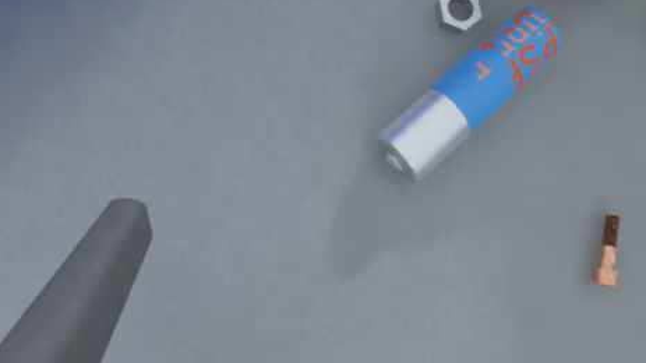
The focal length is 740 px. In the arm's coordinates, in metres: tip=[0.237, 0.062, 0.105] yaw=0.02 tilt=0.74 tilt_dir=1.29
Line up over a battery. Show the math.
Battery: pixel (469, 94)
Going straight down, the gripper lands at: (336, 223)
Offset right in the picture ≈ 0.036 m
Offset up in the picture ≈ 0.037 m
Picture right, in the arm's axes = (cos(yaw), sin(yaw)) = (cos(0.02), sin(0.02)) = (1.000, 0.020)
Picture up, in the arm's axes = (-sin(yaw), cos(yaw)) = (-0.020, 1.000)
Move = offset right × picture right + offset up × picture up = 0.036 × (1.000, 0.020) + 0.037 × (-0.020, 1.000) = (0.035, 0.038) m
New position = tip + move = (0.237, 0.062) + (0.035, 0.038) = (0.272, 0.100) m
Length of the move = √(0.035² + 0.038²) = 0.052 m
Lined up already (within 0.02 m)? 0.052 ≥ 0.02, so no
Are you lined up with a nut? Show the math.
Nut: pixel (465, 2)
Going straight down, the gripper lands at: (336, 223)
Offset right in the picture ≈ 0.040 m
Offset up in the picture ≈ 0.070 m
Picture right, in the arm's axes = (cos(yaw), sin(yaw)) = (cos(0.02), sin(0.02)) = (1.000, 0.020)
Picture up, in the arm's axes = (-sin(yaw), cos(yaw)) = (-0.020, 1.000)
Move = offset right × picture right + offset up × picture up = 0.040 × (1.000, 0.020) + 0.070 × (-0.020, 1.000) = (0.039, 0.071) m
New position = tip + move = (0.237, 0.062) + (0.039, 0.071) = (0.276, 0.133) m
Length of the move = √(0.039² + 0.071²) = 0.081 m
Lined up (within 0.02 m)? 0.081 ≥ 0.02, so no
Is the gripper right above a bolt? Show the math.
Bolt: pixel (607, 253)
Going straight down, the gripper lands at: (336, 223)
Offset right in the picture ≈ 0.085 m
Offset up in the picture ≈ -0.010 m
Picture right, in the arm's axes = (cos(yaw), sin(yaw)) = (cos(0.02), sin(0.02)) = (1.000, 0.020)
Picture up, in the arm's axes = (-sin(yaw), cos(yaw)) = (-0.020, 1.000)
Move = offset right × picture right + offset up × picture up = 0.085 × (1.000, 0.020) + (-0.010) × (-0.020, 1.000) = (0.085, -0.008) m
New position = tip + move = (0.237, 0.062) + (0.085, -0.008) = (0.322, 0.054) m
Length of the move = √(0.085² + (-0.008)²) = 0.085 m
Lined up (within 0.02 m)? 0.085 ≥ 0.02, so no
